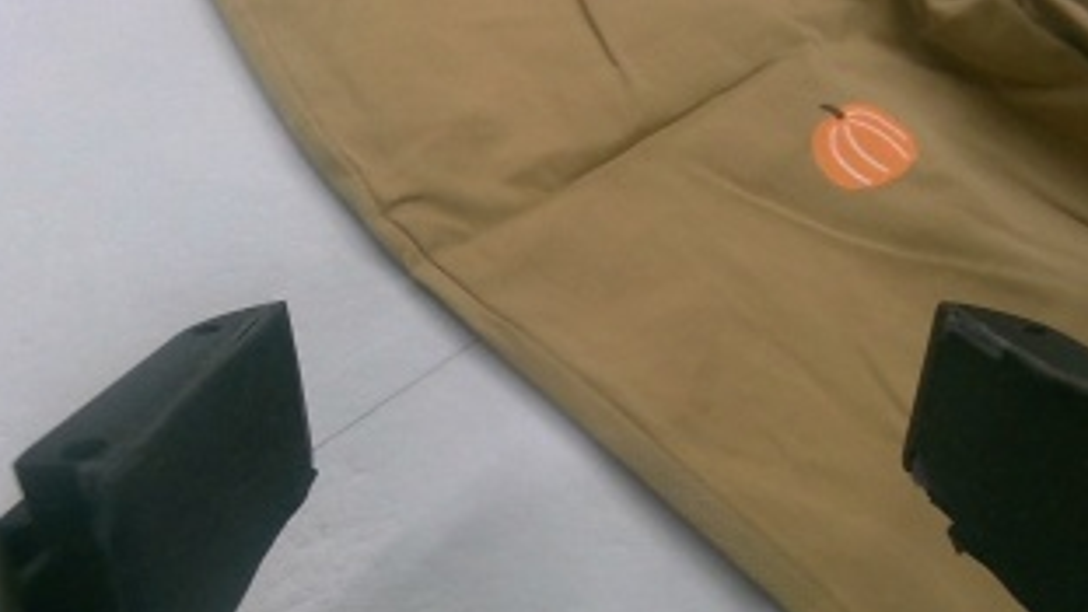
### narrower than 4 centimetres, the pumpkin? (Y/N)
Y

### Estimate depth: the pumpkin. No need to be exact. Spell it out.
Eighteen centimetres

